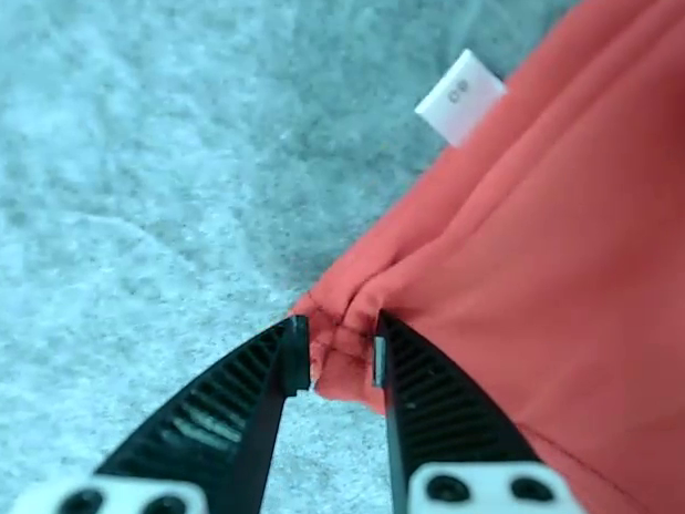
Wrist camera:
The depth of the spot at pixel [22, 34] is 3.9 in.
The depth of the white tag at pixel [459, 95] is 4.3 in.
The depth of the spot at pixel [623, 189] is 4.5 in.
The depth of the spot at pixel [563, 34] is 4.0 in.
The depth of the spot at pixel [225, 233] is 4.8 in.
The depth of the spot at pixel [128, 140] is 4.3 in.
